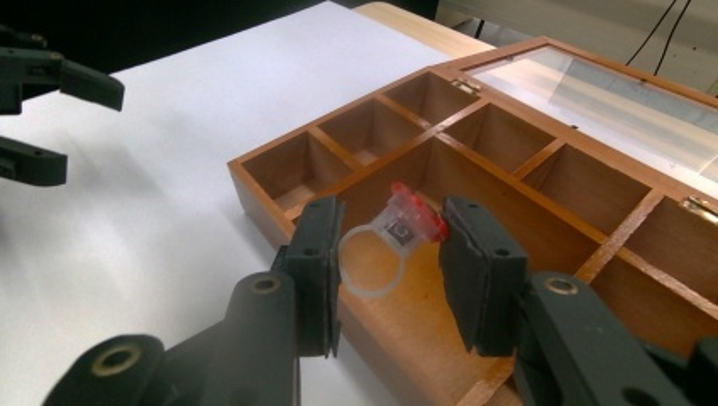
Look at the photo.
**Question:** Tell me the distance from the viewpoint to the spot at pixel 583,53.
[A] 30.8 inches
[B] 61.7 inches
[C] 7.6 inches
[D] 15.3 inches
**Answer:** [D]

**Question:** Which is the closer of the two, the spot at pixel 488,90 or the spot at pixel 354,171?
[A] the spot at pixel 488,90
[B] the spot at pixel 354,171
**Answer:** [B]

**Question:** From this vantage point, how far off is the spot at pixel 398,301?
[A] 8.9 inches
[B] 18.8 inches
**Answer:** [A]

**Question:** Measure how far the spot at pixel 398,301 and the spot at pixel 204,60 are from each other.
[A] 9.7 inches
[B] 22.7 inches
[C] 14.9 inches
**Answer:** [C]

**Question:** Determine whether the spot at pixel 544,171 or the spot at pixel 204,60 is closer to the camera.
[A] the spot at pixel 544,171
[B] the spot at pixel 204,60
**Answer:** [A]

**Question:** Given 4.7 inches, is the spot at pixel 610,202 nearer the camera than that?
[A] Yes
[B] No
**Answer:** [B]

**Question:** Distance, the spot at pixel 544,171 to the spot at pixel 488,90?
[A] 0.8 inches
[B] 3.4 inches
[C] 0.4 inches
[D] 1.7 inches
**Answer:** [B]

